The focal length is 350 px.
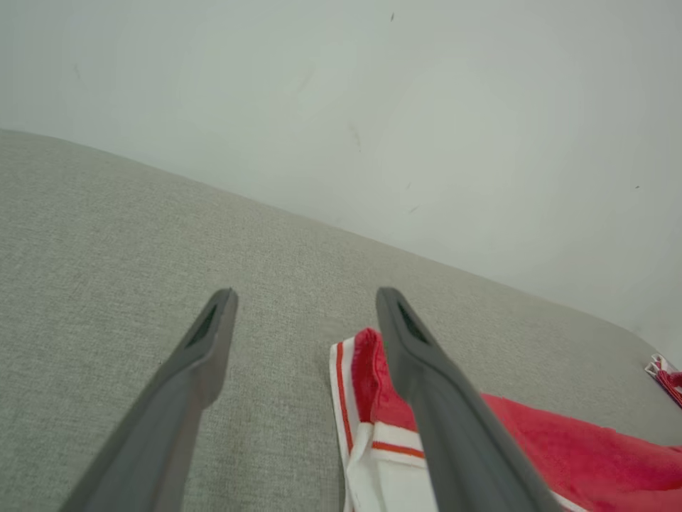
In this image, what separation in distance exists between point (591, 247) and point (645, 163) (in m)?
0.182

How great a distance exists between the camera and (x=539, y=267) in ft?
2.567

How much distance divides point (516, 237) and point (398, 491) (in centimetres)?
65.4

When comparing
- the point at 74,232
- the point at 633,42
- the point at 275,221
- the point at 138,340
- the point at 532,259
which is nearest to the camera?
the point at 138,340

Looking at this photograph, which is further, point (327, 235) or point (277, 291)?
point (327, 235)

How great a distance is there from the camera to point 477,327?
1.164 feet

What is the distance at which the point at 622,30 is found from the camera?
0.542 m

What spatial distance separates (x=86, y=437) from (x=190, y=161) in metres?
0.492

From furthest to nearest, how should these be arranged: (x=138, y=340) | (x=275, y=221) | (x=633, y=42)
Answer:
(x=633, y=42), (x=275, y=221), (x=138, y=340)

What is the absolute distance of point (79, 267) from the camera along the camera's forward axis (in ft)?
0.665

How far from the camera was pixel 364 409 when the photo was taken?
203 millimetres

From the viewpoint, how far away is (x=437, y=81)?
541mm

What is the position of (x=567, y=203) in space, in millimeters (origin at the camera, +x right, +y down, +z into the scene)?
(420, -100, 702)

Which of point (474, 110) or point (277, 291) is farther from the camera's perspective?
point (474, 110)

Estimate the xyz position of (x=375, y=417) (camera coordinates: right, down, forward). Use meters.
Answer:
(0.018, 0.088, 0.198)

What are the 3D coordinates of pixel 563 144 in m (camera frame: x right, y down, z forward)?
(0.376, -0.190, 0.632)

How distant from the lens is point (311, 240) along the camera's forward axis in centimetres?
35.7

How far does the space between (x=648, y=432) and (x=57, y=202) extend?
21.71 inches

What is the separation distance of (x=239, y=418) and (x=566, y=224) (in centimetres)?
75.2

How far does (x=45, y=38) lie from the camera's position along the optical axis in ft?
1.376

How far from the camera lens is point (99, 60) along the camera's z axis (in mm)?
448

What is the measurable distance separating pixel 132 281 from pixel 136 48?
421 mm

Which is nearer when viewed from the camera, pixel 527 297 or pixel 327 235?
pixel 327 235
